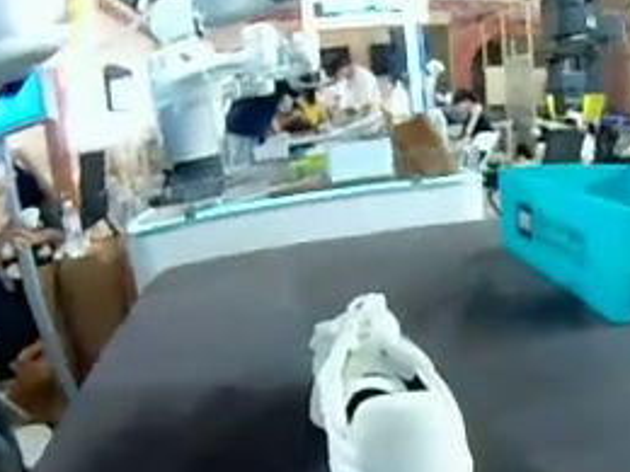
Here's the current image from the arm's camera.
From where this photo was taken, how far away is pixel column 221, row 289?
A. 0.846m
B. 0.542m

A

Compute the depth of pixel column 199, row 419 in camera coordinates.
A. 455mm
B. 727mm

A

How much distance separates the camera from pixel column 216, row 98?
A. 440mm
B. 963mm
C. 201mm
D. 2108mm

D

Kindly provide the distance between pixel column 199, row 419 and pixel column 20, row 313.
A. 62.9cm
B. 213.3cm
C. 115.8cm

B

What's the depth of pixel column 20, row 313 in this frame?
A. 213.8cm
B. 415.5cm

A

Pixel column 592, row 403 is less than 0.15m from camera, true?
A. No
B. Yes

A

